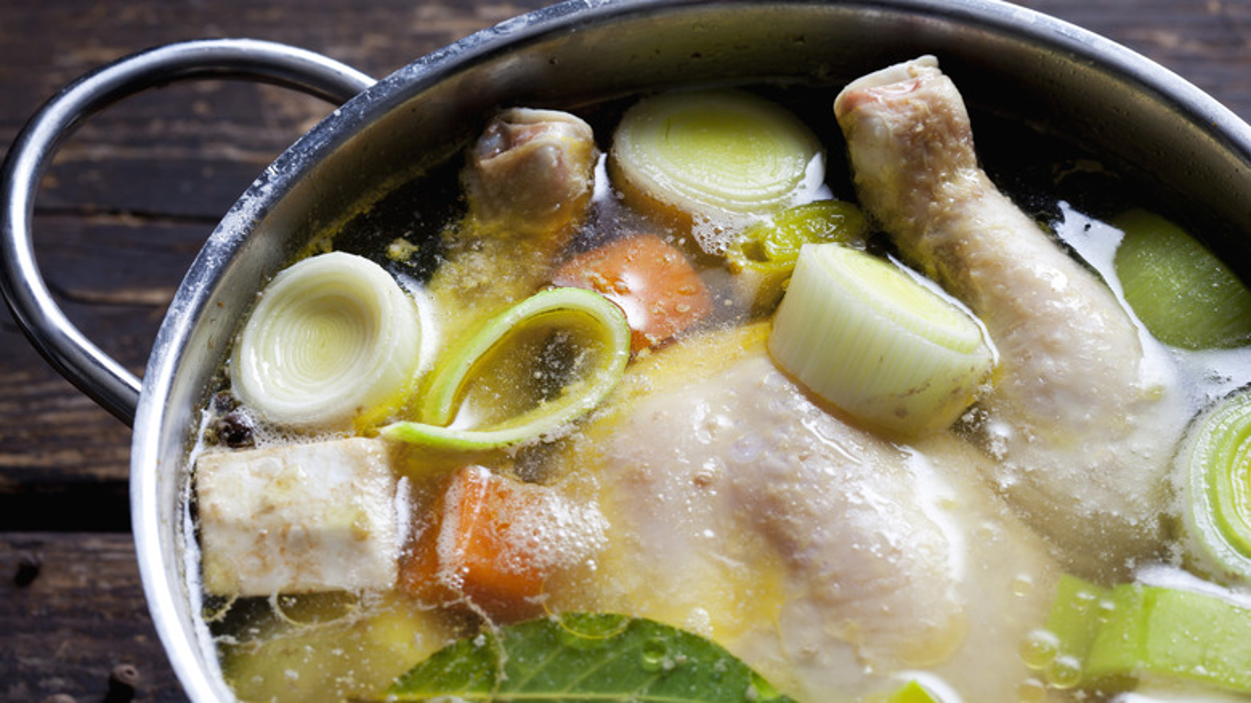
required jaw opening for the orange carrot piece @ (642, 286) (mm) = 27
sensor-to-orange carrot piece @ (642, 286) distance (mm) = 316
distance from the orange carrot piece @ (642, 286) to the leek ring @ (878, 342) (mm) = 48
